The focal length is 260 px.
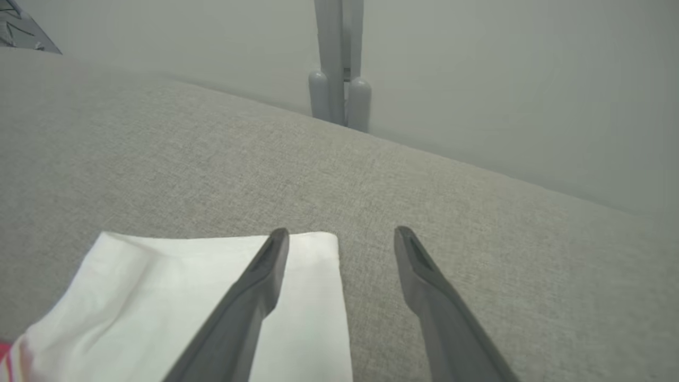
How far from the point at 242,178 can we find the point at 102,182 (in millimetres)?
93

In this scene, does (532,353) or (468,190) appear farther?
(468,190)

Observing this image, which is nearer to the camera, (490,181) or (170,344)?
(170,344)

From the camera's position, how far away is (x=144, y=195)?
15.9 cm

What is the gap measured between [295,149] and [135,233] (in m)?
0.11

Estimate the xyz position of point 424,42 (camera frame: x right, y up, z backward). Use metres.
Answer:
(0.107, 0.211, -0.322)

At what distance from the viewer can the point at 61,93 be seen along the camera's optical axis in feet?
0.80

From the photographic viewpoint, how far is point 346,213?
0.489 feet

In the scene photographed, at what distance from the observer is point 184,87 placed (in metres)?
0.24

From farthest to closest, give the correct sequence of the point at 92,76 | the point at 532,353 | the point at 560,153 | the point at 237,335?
the point at 560,153 > the point at 92,76 > the point at 532,353 > the point at 237,335

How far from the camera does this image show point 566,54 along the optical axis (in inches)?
10.81

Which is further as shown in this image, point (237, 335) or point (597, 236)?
point (597, 236)

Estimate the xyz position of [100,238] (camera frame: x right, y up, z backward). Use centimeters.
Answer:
(-13.1, -1.4, -14.1)

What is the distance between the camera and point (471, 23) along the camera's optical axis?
0.945ft

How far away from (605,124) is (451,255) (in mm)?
361

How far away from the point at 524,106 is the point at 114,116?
0.46m

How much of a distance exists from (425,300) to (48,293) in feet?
0.58

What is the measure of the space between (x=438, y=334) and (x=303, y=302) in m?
0.07

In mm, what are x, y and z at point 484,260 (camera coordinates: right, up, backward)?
(74, -24, -132)

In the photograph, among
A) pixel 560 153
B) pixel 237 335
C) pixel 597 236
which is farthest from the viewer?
pixel 560 153

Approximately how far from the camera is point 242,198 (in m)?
0.16

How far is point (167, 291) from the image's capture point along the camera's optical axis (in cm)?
12.4

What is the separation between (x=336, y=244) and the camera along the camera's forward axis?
137 millimetres
